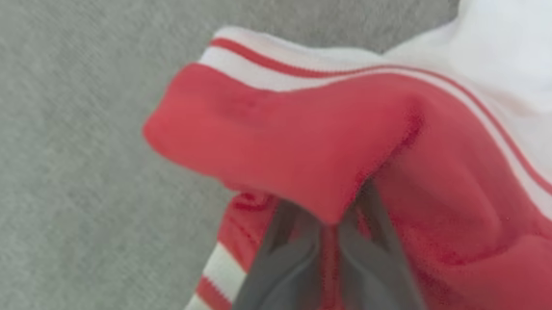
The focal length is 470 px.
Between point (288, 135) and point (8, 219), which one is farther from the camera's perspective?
point (8, 219)

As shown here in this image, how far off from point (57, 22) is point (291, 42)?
0.09 meters

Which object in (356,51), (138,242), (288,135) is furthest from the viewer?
(138,242)

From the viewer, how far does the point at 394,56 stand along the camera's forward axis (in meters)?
0.14

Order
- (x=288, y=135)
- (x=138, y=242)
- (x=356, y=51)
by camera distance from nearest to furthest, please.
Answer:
(x=288, y=135) → (x=356, y=51) → (x=138, y=242)

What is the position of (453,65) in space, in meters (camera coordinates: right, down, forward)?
(0.051, -0.026, 0.130)

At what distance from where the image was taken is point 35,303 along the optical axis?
0.18 metres

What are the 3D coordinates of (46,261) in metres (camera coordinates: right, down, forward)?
(-0.078, 0.037, 0.177)

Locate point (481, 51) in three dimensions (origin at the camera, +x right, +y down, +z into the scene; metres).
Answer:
(0.059, -0.030, 0.127)

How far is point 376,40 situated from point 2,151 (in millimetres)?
139

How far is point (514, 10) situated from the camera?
0.12 meters

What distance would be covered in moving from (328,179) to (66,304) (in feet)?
0.41

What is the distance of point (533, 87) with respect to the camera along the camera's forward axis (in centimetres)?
12.2

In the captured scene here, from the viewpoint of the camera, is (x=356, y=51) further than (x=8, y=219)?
No

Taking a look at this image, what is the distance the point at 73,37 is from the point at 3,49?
0.103 ft

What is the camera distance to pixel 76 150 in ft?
0.57

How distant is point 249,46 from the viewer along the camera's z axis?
13.6 centimetres

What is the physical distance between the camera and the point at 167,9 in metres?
0.16

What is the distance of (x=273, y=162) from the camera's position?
10.1cm

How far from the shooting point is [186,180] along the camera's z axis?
15.9 cm

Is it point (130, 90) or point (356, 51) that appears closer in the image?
point (356, 51)

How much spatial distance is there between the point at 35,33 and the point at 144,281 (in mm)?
97

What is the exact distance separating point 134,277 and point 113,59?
0.07 metres
